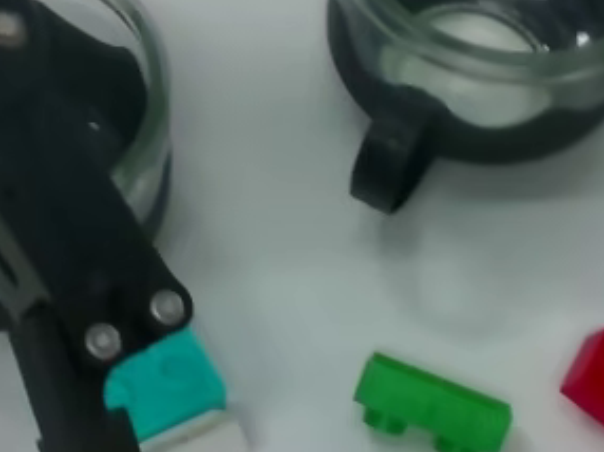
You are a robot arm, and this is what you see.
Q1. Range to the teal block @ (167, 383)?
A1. ~26 cm

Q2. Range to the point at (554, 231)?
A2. ~30 cm

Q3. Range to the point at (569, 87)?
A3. ~27 cm

